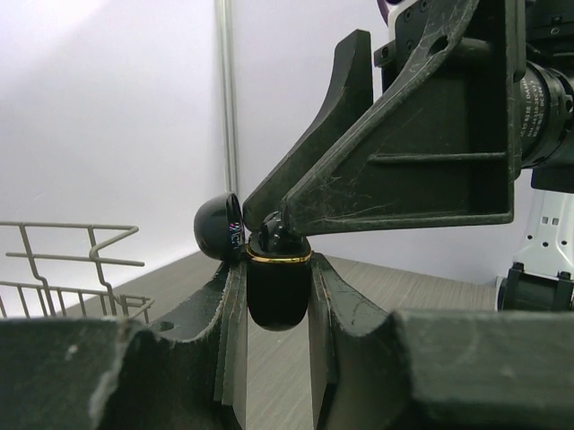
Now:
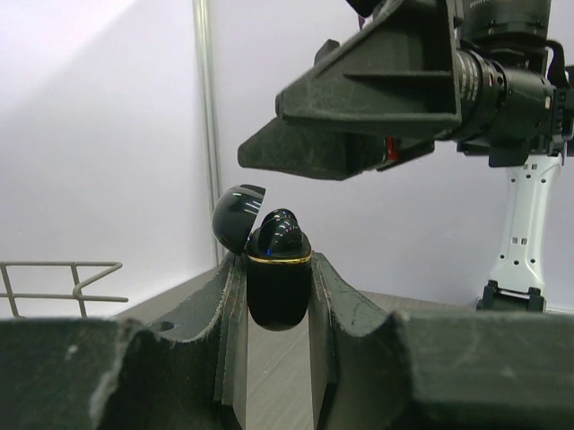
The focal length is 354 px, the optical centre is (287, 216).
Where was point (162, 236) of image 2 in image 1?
[178, 203]
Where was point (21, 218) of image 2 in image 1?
[38, 179]
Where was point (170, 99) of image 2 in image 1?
[188, 62]
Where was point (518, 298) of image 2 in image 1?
[547, 280]
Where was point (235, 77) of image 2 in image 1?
[255, 40]
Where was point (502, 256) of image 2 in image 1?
[530, 237]
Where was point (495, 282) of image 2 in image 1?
[521, 264]
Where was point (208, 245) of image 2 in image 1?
hidden
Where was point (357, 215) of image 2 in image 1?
hidden
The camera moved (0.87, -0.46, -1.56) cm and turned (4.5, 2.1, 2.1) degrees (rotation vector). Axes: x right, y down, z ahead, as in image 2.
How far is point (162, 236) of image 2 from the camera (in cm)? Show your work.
In image 1: (178, 203)
Lens distortion: small
Without the rotation = (178, 203) rotated by (-4.5, -2.1, -2.1) degrees = (164, 235)
Parallax in x = 164 - 162 = 2 px, too small to triangulate
Depth by eye ≈ 92.1 cm
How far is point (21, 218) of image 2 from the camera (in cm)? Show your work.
In image 1: (38, 179)
Lens distortion: small
Without the rotation = (38, 179) rotated by (-4.5, -2.1, -2.1) degrees = (18, 216)
Parallax in x = 18 - 21 = -3 px, too small to triangulate
Depth by eye ≈ 63.4 cm
